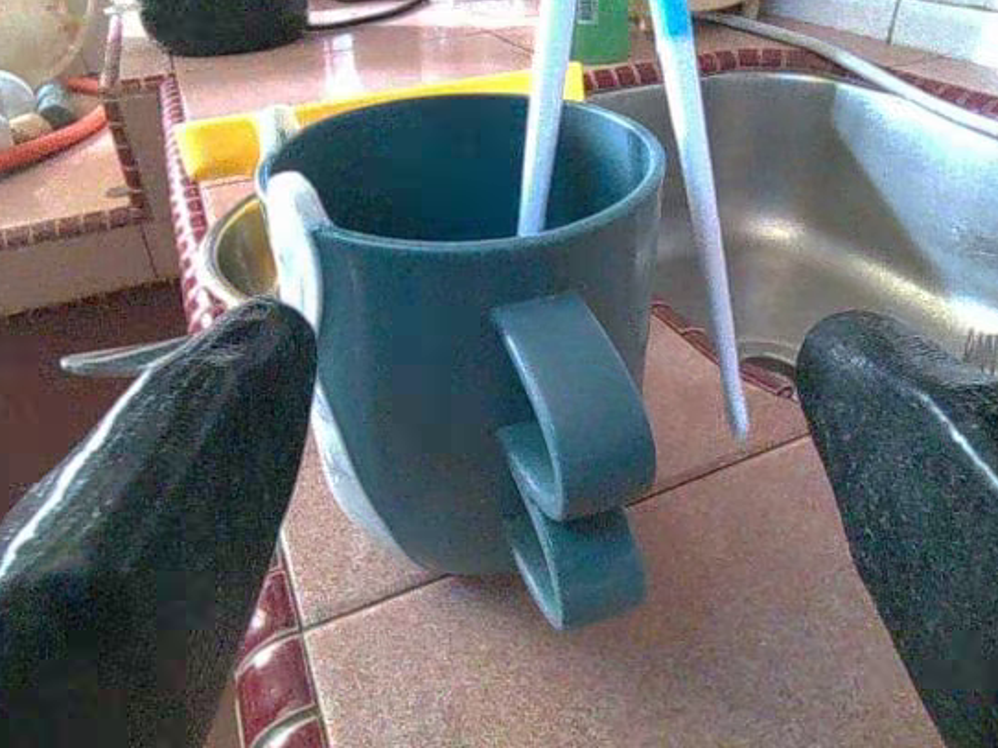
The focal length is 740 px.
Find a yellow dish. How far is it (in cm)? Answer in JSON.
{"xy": [218, 148], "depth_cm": 23.7}
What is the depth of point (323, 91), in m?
0.56
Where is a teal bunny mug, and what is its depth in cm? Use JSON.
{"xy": [483, 435], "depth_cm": 13.4}
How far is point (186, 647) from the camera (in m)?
0.07
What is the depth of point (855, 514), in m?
0.08
